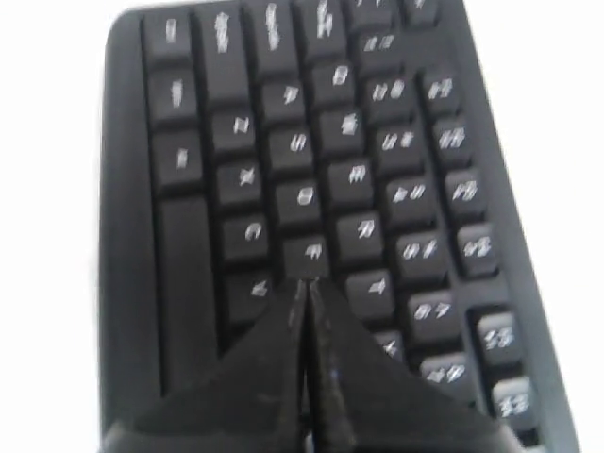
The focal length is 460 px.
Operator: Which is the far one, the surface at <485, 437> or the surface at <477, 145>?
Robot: surface at <477, 145>
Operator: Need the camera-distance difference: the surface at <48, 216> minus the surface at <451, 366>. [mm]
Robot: 26
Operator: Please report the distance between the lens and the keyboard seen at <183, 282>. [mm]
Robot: 148
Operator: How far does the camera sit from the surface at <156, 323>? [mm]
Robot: 146
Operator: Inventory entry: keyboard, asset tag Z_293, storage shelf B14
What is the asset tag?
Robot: Z_293
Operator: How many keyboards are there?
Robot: There is one keyboard.
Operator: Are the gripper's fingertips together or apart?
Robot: Close together
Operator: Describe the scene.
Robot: A black keyboard with white lettering lies on a bright white surface, turned so its rows run up and down the view. Dark gripper fingers reach in from the bottom and cover some of the keys. The picture is slightly blurry.
